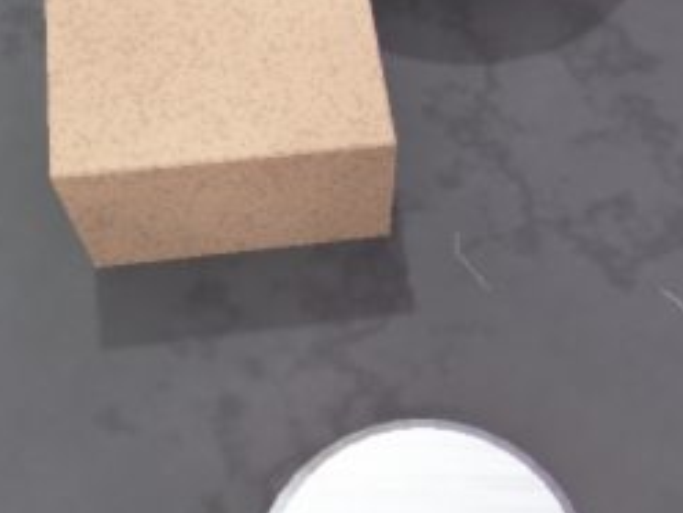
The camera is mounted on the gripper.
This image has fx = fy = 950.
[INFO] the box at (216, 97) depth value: 26.8 cm
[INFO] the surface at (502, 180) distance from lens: 31.5 cm
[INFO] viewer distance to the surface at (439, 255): 30.2 cm
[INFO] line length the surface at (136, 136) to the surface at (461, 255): 10.5 cm
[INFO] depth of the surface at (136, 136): 26.2 cm
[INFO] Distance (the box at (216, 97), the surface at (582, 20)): 15.1 cm
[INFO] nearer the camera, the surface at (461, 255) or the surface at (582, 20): The surface at (461, 255)
